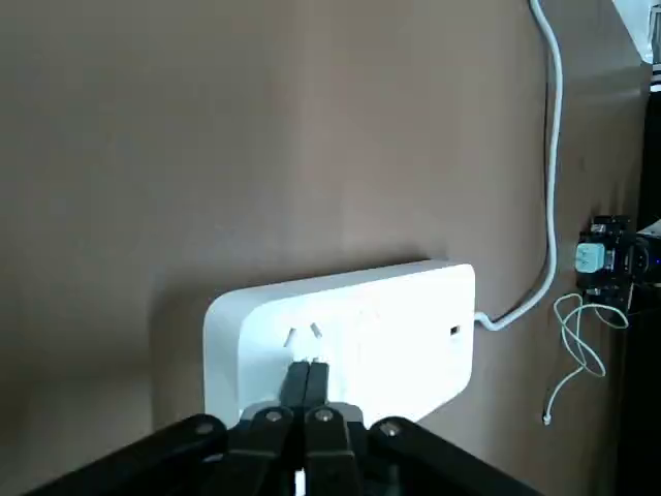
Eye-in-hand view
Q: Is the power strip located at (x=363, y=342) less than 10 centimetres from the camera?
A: no
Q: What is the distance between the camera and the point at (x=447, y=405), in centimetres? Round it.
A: approximately 32 centimetres
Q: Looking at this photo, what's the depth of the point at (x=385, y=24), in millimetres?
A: approximately 229 millimetres
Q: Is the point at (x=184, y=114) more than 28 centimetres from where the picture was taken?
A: no
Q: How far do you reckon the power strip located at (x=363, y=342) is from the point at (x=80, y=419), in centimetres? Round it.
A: approximately 11 centimetres
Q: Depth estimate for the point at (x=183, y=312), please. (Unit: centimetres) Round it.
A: approximately 15 centimetres
